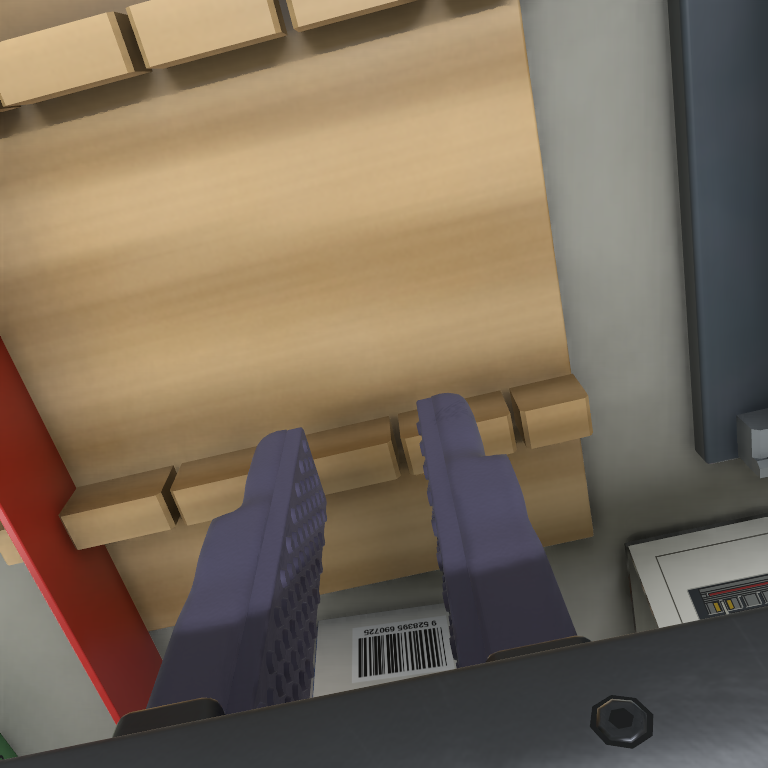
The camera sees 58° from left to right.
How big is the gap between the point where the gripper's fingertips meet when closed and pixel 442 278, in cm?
10.3

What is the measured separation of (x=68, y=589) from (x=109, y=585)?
2.9 centimetres

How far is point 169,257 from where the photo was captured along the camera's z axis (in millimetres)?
232

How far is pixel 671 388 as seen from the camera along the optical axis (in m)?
0.27

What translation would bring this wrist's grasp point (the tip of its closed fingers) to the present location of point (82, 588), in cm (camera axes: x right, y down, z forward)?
(-10.7, 6.0, 10.3)

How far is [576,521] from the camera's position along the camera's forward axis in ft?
0.92

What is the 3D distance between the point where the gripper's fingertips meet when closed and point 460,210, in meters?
0.11

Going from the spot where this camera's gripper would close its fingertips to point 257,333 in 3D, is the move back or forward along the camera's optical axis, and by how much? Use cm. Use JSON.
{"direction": "forward", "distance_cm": 9.2}

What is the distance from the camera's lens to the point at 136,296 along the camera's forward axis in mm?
237

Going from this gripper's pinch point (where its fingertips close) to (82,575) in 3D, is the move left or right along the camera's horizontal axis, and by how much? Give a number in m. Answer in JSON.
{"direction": "left", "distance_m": 0.108}

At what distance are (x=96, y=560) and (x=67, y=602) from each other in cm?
2.6

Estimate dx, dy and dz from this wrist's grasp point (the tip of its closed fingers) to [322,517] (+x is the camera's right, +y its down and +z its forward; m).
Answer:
(-0.010, 0.013, -0.008)

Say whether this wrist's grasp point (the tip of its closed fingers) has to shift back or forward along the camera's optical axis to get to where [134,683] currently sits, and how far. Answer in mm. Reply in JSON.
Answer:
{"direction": "forward", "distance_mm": 124}

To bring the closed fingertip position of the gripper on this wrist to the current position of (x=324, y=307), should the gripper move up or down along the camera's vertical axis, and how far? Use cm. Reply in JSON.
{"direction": "up", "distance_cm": 4.1}

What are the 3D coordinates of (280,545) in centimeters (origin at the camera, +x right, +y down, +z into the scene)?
(-1.6, 2.6, 11.1)

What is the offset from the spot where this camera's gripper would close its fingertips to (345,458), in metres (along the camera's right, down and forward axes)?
(-0.010, 0.011, 0.091)

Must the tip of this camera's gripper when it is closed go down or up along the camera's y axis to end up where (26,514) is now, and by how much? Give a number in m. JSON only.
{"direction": "down", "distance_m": 0.029}

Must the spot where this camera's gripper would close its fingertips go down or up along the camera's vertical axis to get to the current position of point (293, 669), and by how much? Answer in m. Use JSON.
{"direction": "down", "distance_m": 0.026}

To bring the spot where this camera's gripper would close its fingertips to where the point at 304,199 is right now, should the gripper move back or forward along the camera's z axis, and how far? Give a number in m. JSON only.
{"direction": "forward", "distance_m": 0.074}

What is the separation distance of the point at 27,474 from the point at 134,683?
0.10 meters
